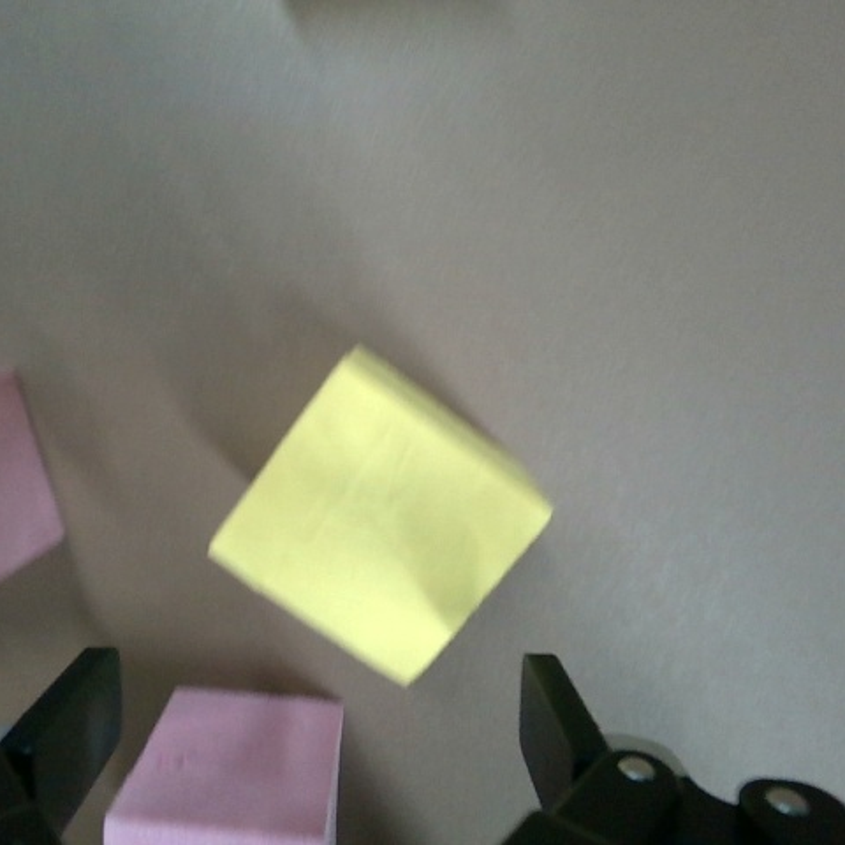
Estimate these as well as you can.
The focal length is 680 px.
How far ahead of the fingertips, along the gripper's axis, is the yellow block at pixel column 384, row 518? 0.5 centimetres
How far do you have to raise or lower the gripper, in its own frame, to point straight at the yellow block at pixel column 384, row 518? Up: 4.1 centimetres
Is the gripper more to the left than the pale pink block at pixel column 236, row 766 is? No
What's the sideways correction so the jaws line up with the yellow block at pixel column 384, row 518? Right: 1.5 centimetres
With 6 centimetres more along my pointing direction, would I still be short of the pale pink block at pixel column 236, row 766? No
